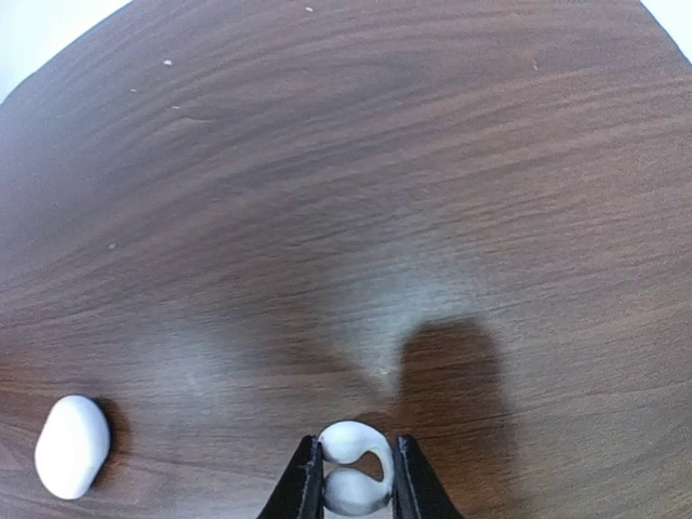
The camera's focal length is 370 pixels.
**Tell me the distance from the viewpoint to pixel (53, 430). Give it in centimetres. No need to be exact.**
It's about 13 centimetres away.

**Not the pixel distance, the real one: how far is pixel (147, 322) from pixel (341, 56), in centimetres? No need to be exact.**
That's roughly 17 centimetres.

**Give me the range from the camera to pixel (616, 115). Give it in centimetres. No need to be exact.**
Depth: 13 centimetres.

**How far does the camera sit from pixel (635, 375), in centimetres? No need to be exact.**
It's roughly 11 centimetres from the lens.

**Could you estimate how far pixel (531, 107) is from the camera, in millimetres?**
145 millimetres from the camera.

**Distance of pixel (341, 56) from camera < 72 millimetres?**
No

